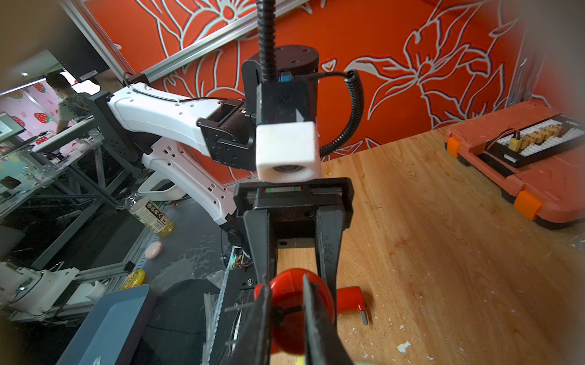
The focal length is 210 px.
the depth at the point at 362,263 (centimeters)? No need to be exact.
=> 43 cm.
For this image, determine the depth of the point at 122,143. Give it in centimeters. No need to be exact.
=> 35 cm.
What is the depth value of the point at 460,120 (centimeters)? No need to be exact.
=> 67 cm.
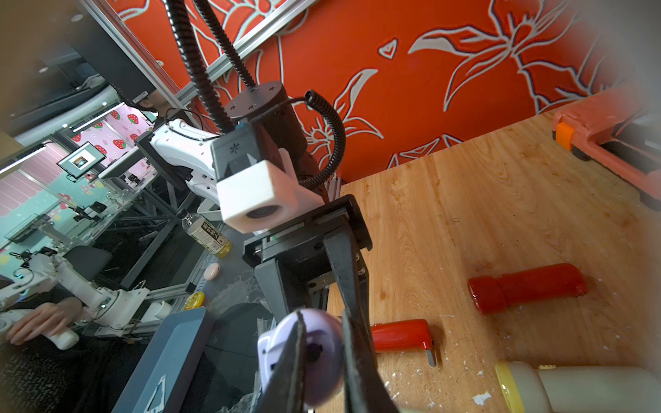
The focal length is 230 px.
the depth at the point at 403,230 (centimeters)? No need to be exact.
=> 49 cm.
For this image, determine the depth of the point at 386,162. Give it in centimeters. No need to be exact.
=> 70 cm.
What is the depth value of the point at 244,153 (centimeters)? No need to be exact.
=> 13 cm.
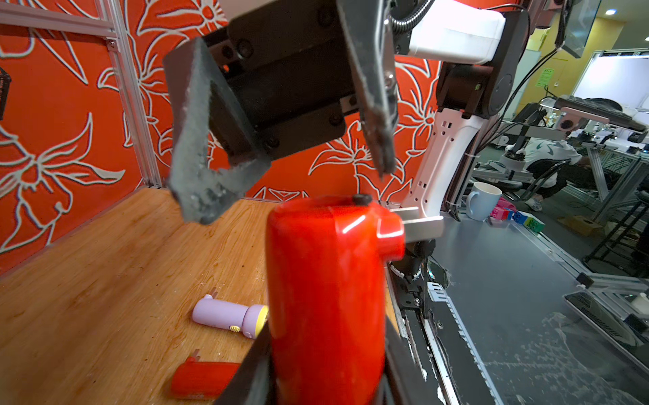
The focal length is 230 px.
the depth at the point at 62,218 (centimeters)? No need to be exact.
=> 51 cm.
For this image, determine the depth of the point at 163,376. Give it in centimeters. No need to be exact.
=> 31 cm.
What is the depth value of the point at 444,144 (centimeters)? No need to be exact.
=> 38 cm.
